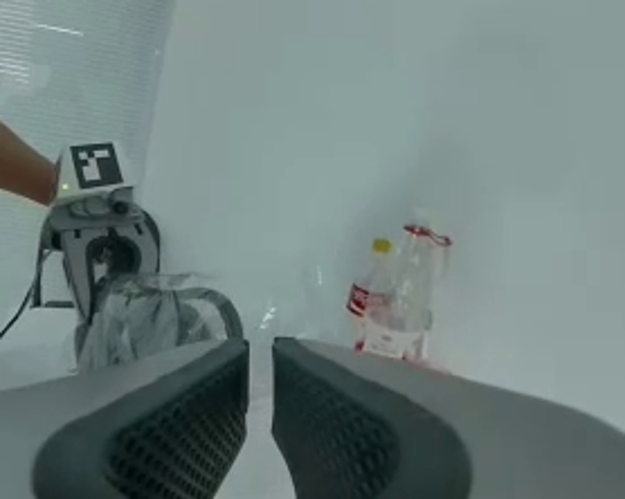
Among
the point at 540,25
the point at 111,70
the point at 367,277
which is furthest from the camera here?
the point at 111,70

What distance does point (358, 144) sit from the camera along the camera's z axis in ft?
2.032

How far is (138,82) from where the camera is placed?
3.509 feet

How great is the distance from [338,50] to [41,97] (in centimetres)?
108.4

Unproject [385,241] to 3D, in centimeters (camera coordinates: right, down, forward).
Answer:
(12.0, -1.1, 56.7)

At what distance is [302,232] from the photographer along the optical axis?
0.747 m

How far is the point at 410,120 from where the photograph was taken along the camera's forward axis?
524 millimetres

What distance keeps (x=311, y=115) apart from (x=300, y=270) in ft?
1.126

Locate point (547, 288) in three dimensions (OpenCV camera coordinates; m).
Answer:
(0.273, 0.055, 0.376)

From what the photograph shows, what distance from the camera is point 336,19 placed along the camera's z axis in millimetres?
625

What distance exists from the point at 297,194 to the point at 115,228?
0.474 metres

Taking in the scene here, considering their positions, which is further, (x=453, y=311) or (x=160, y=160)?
(x=160, y=160)

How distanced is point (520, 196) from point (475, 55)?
8.17 inches

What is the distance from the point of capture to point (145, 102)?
111.2 centimetres

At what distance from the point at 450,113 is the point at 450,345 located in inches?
12.95

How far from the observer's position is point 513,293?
41.0 cm

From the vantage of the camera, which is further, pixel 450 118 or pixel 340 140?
pixel 340 140

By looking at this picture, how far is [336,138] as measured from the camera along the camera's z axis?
0.665m

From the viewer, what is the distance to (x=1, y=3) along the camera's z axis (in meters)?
0.696

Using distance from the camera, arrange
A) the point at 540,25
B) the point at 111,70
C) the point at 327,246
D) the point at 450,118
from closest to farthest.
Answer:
1. the point at 540,25
2. the point at 450,118
3. the point at 327,246
4. the point at 111,70

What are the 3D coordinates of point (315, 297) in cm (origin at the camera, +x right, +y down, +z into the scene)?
(0.8, 10.1, 72.8)

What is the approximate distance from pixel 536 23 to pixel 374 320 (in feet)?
1.550

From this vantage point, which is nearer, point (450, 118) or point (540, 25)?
point (540, 25)
